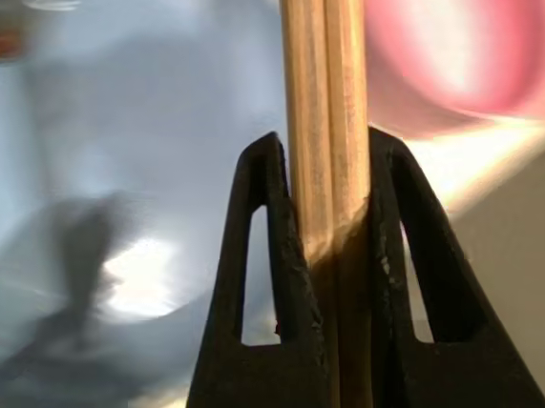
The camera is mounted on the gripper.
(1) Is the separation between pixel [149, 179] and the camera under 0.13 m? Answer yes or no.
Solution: no
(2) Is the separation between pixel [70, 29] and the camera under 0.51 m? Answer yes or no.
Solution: yes
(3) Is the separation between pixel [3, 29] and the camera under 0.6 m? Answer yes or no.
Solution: yes
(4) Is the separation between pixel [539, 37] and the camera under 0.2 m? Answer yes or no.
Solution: no
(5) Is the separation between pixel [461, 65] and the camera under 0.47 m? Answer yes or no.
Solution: yes
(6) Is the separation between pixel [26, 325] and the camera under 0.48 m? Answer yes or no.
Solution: yes
